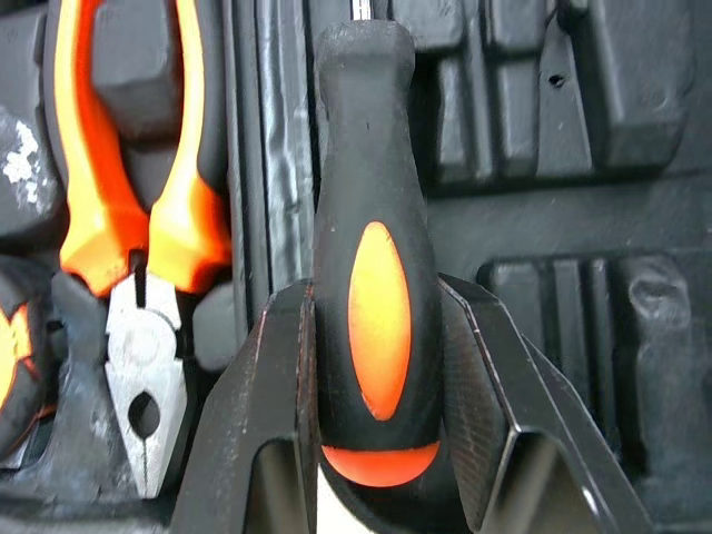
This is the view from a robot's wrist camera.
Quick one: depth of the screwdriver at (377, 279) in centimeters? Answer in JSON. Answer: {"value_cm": 7.5}
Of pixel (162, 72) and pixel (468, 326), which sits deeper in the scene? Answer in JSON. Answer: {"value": "pixel (162, 72)"}
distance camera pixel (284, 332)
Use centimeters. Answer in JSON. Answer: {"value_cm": 6.9}
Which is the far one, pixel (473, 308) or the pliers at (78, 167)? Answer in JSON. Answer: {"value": "pliers at (78, 167)"}
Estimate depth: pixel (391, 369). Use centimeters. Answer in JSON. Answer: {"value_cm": 7.3}
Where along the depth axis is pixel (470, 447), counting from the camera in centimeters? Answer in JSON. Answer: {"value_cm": 6.8}
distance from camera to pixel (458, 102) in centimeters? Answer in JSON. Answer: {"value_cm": 10.7}
